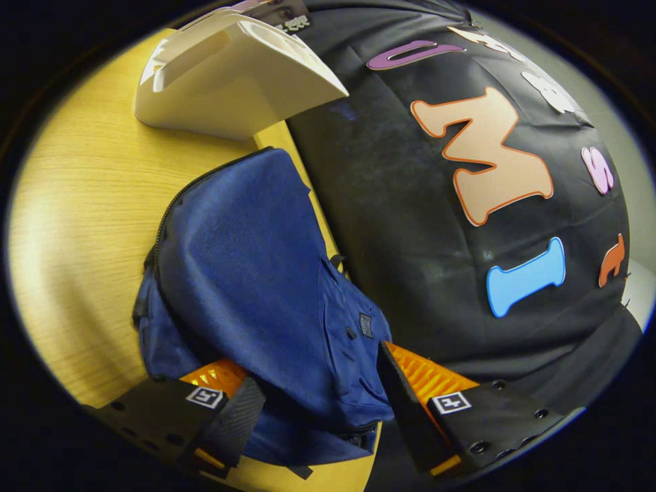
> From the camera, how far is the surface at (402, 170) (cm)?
49.8 centimeters
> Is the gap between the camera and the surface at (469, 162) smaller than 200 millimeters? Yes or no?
no
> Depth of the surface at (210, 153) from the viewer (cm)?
21.3 centimeters
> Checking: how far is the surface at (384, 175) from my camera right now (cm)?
51.7 centimeters
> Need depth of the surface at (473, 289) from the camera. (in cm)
47.9 centimeters
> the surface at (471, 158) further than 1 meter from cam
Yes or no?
no
